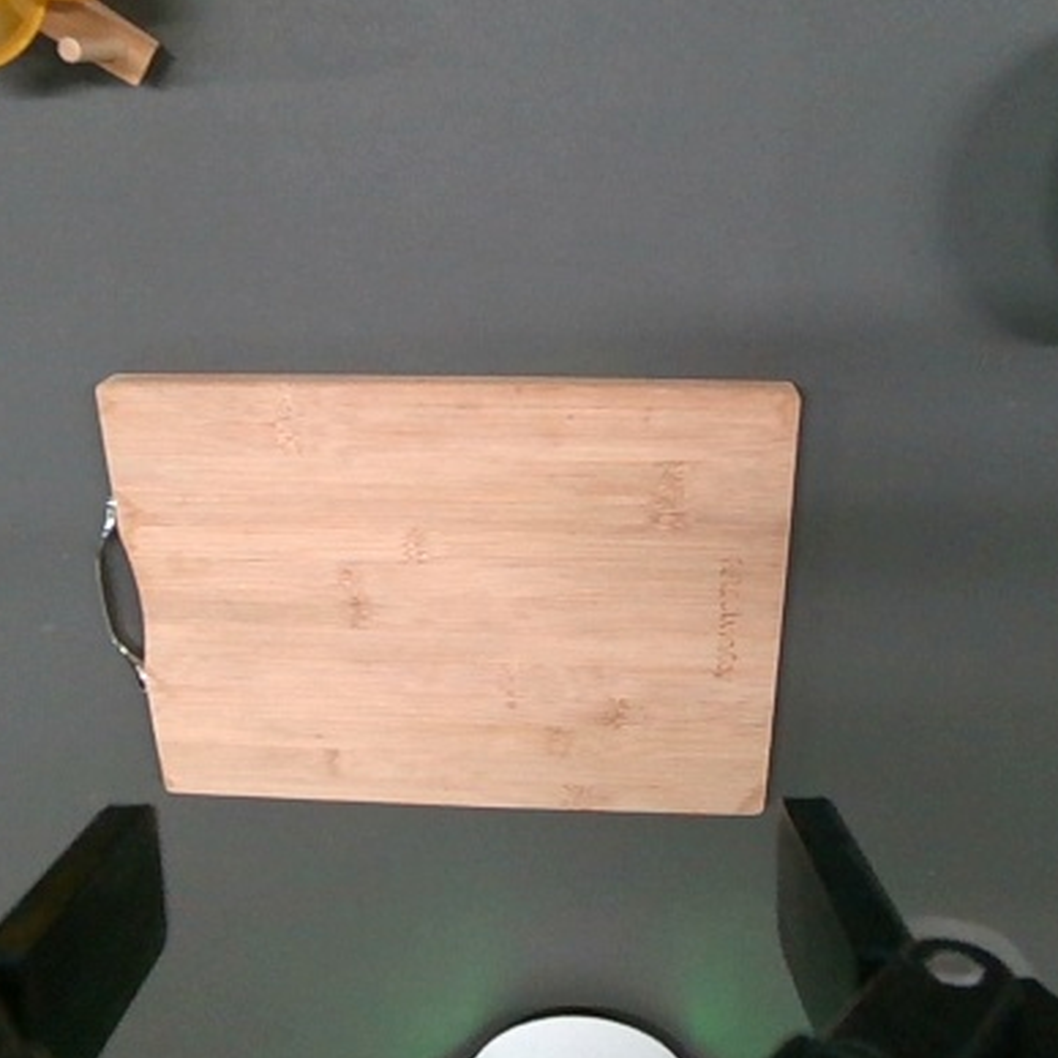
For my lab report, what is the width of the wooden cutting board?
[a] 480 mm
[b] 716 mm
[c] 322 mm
c

